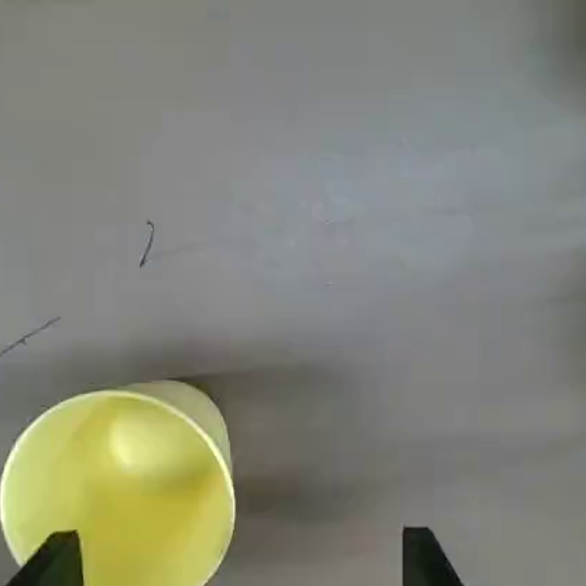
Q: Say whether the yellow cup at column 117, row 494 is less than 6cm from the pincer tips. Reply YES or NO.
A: NO
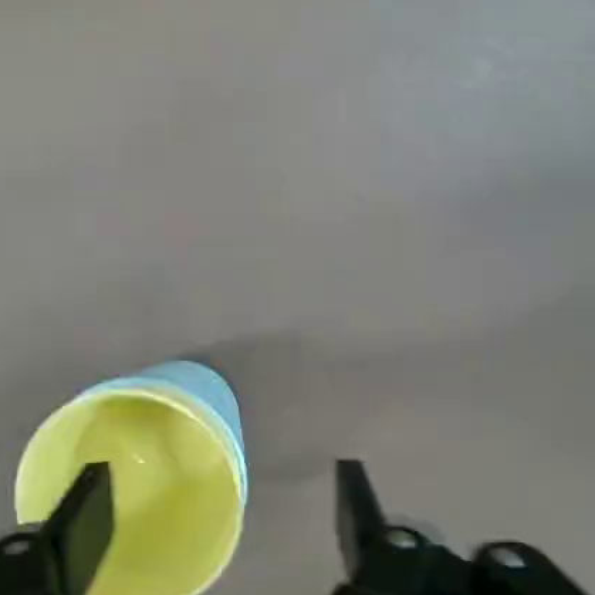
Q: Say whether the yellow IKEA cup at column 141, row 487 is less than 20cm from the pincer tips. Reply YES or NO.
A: YES
